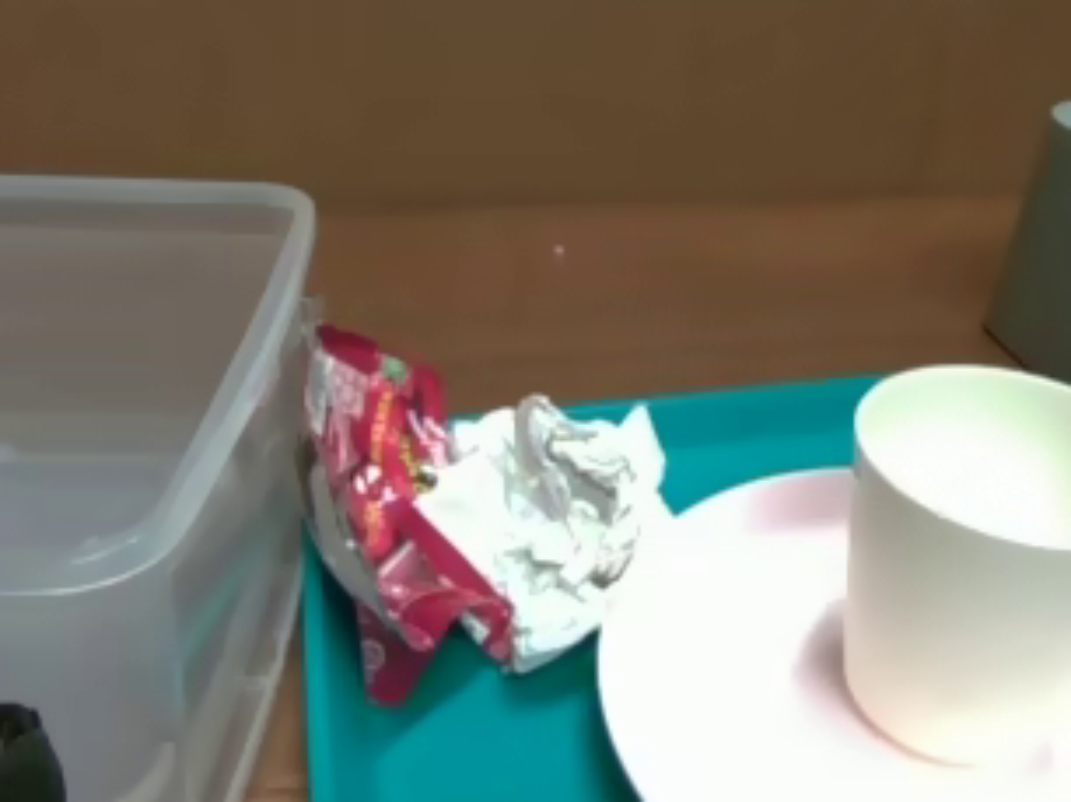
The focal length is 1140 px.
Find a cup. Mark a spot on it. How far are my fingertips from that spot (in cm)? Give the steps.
Where the fingertips would meet: at (593, 769), depth ≈ 9.5 cm
Cup: at (1006, 558), depth ≈ 24.5 cm
Ahead = object depth − fingertip depth = 24.5 − 9.5 = 15.0 cm
Right of the fingertips ≈ 8.8 cm
Down from the fingertips ≈ 0.8 cm
Distance = √(ahead² + right² + down²) = √(15.0² + 8.8² + 0.8²) = 17.4 cm
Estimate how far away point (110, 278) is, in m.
0.363
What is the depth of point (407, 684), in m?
0.307
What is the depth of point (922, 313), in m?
0.535
